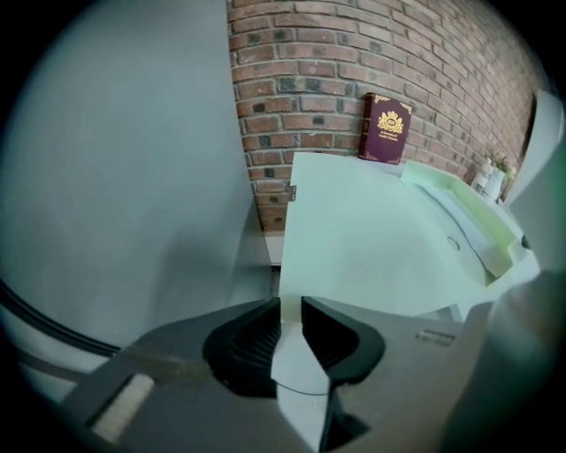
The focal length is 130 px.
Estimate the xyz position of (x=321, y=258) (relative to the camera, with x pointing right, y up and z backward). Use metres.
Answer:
(0.035, -0.030, -0.131)

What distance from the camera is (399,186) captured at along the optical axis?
0.23 metres

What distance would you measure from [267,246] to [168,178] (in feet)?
1.97

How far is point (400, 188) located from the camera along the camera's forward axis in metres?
0.23

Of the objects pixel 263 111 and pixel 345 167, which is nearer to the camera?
pixel 345 167

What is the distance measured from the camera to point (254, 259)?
481 mm

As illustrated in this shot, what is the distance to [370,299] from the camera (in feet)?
0.37

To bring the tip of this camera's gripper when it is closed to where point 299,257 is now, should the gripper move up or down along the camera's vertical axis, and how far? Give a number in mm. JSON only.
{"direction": "up", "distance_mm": 25}

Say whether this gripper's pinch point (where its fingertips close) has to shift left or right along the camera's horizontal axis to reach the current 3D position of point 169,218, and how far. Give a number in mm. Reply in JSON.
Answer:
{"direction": "left", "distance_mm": 156}

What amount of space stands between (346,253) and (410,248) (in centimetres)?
10.1

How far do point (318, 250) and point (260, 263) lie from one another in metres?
0.46

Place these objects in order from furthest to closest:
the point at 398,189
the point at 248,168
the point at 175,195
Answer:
the point at 248,168
the point at 398,189
the point at 175,195

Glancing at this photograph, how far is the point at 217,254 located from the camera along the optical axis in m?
0.26

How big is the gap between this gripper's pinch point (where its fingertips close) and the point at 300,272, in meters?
0.02

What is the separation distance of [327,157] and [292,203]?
17.0 centimetres

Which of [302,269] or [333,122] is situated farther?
[333,122]

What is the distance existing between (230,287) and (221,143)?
33.6 centimetres

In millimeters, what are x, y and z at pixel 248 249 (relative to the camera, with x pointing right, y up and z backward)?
(-126, -69, -427)

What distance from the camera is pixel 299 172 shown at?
0.20 metres

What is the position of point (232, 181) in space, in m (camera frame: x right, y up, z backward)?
(-0.137, 0.120, -0.314)

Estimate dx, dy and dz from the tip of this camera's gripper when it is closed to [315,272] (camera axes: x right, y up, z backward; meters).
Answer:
(0.020, 0.011, -0.014)

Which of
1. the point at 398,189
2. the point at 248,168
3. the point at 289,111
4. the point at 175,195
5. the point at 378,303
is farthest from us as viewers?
the point at 248,168

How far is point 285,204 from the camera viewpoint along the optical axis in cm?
56.2

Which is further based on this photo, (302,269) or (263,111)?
(263,111)

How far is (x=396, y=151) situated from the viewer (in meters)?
0.34

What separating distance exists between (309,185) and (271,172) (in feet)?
1.11

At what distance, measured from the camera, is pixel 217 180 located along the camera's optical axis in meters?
0.25
